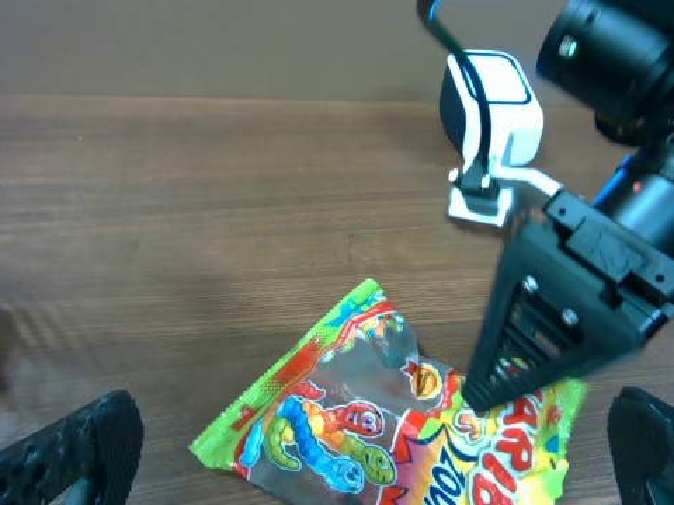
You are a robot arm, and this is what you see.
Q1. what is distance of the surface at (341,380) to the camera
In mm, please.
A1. The surface at (341,380) is at a depth of 232 mm.

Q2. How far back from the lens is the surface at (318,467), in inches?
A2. The camera is separated from the surface at (318,467) by 8.0 in.

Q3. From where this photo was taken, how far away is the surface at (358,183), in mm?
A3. The surface at (358,183) appears at a camera distance of 446 mm.

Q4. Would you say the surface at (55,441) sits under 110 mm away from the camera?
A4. yep

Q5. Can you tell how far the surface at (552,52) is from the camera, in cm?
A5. The surface at (552,52) sits 21.0 cm from the camera.

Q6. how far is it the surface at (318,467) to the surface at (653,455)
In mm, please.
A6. Taking depth into account, the surface at (318,467) and the surface at (653,455) are 158 mm apart.

